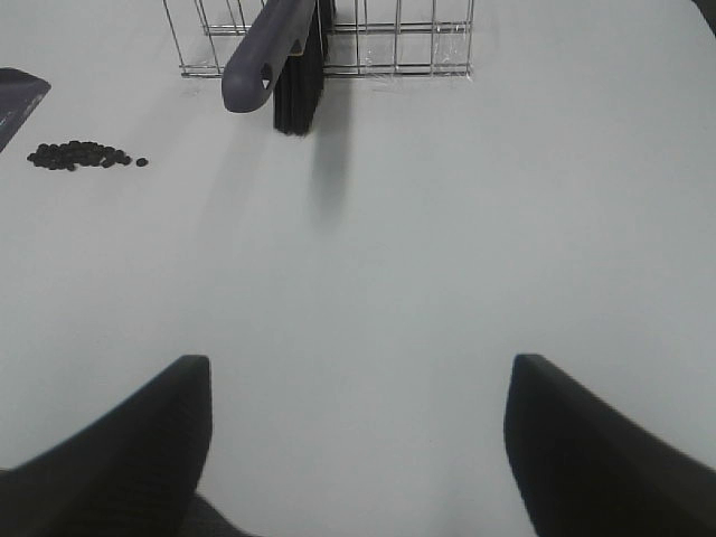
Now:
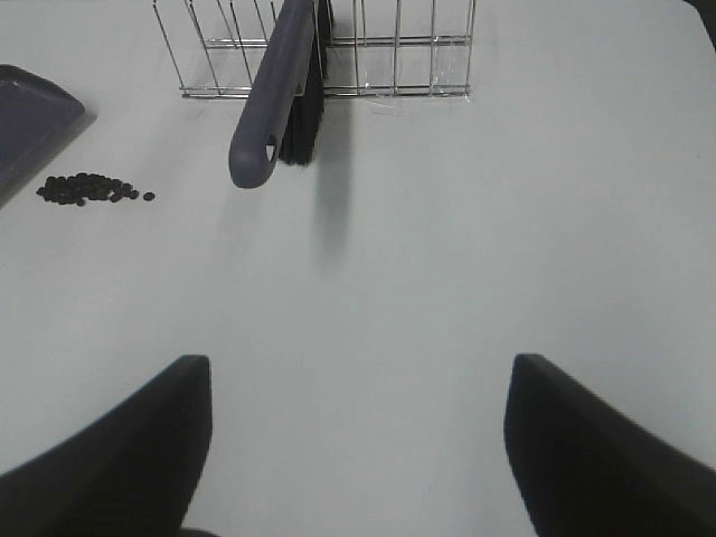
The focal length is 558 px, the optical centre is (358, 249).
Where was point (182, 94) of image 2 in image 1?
[182, 73]
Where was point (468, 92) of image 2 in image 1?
[469, 71]
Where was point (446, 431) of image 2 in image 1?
[448, 386]
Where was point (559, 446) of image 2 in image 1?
on the gripper
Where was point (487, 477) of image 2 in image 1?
[493, 432]
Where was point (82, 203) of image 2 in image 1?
[73, 168]
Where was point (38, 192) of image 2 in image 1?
[29, 158]
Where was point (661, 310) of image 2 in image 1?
[676, 269]
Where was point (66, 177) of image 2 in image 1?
[59, 144]
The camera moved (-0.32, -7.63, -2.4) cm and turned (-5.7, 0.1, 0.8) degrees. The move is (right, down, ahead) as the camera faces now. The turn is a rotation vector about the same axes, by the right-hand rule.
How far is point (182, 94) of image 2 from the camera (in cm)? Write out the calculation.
Same point in image 1: (182, 73)
Lens distortion: small
Corrected for the turn = (182, 73) rotated by (5.7, -0.1, -0.8) degrees = (171, 12)
Shift in y = 12 - 94 = -82 px
Pixels from centre = 12 - 249 = -237 px
Depth = (focal length × move down - pixels from centre × move ahead) / shift = (558 × (-7.63) - (-237) × (-2.4)) / (-82) = (-4257.54 - 568.8) / (-82) = -4826.34 / (-82) = 58.9 cm
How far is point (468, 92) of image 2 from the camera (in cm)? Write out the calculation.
Same point in image 1: (469, 71)
Lens distortion: small
Corrected for the turn = (469, 71) rotated by (5.7, -0.1, -0.8) degrees = (469, 6)
Shift in y = 6 - 92 = -86 px
Pixels from centre = 6 - 249 = -243 px
Depth = (focal length × move down - pixels from centre × move ahead) / shift = (558 × (-7.63) - (-243) × (-2.4)) / (-86) = (-4257.54 - 583.2) / (-86) = -4840.74 / (-86) = 56.3 cm
